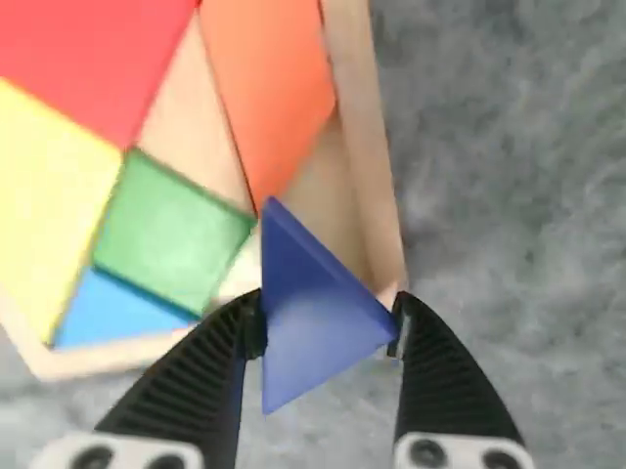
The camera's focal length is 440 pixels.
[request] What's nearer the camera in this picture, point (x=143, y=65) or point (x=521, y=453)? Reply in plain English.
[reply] That's point (x=521, y=453).
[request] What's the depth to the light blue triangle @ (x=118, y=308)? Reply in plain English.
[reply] 0.133 metres from the camera.
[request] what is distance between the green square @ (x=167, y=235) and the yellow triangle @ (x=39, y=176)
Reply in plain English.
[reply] roughly 0.035 metres
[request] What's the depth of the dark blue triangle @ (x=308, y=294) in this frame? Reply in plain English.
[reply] I'd estimate 0.108 metres.
